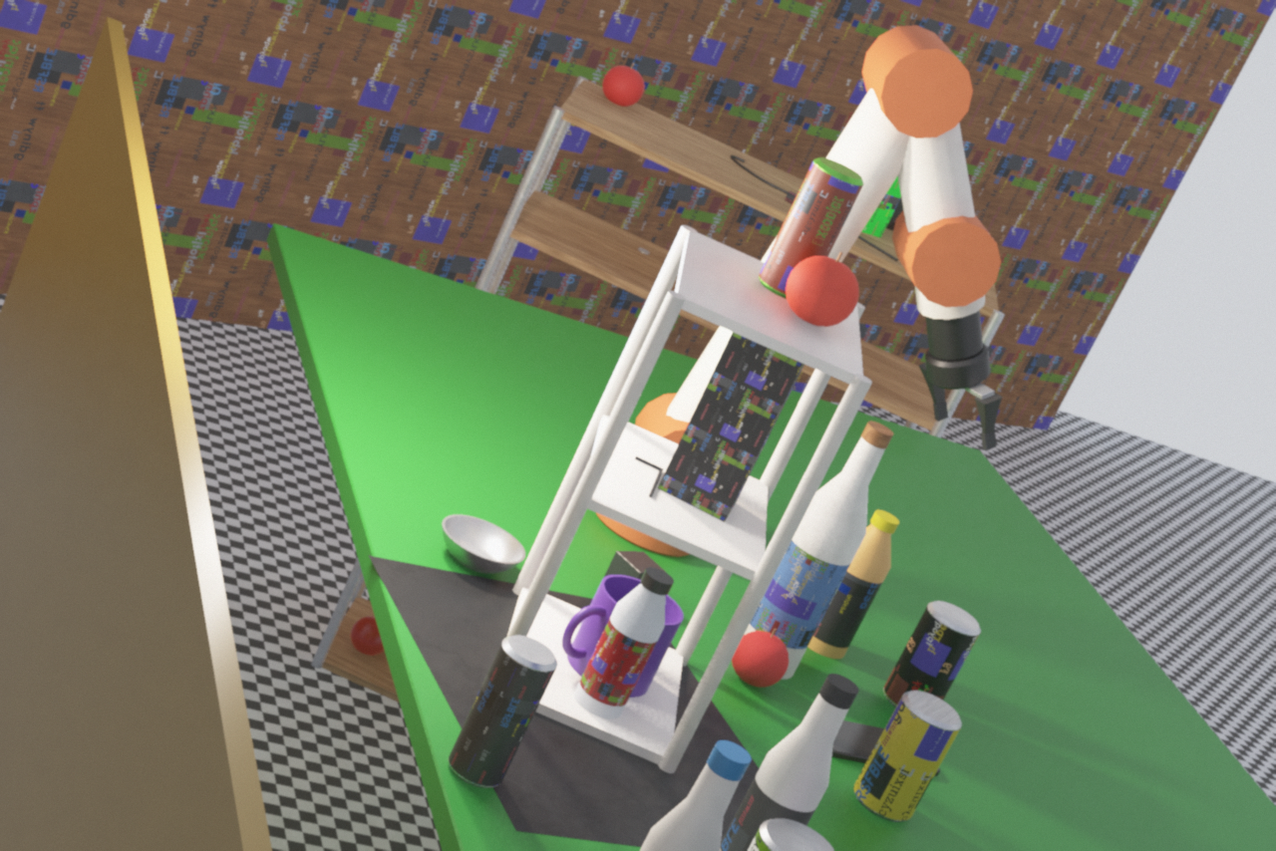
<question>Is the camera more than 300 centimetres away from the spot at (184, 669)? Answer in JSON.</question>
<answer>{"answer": false}</answer>
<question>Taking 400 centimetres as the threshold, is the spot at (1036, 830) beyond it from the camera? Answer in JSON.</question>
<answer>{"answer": false}</answer>
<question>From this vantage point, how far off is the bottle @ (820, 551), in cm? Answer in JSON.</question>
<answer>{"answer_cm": 247}</answer>
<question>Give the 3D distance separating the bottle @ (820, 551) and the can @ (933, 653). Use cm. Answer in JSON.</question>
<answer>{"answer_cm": 20}</answer>
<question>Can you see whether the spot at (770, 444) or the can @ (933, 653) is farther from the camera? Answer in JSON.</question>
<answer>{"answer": "spot at (770, 444)"}</answer>
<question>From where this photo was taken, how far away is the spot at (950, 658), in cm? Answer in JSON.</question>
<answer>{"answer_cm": 256}</answer>
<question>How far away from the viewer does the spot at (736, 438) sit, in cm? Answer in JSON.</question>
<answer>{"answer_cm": 221}</answer>
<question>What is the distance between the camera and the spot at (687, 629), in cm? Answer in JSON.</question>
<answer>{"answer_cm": 245}</answer>
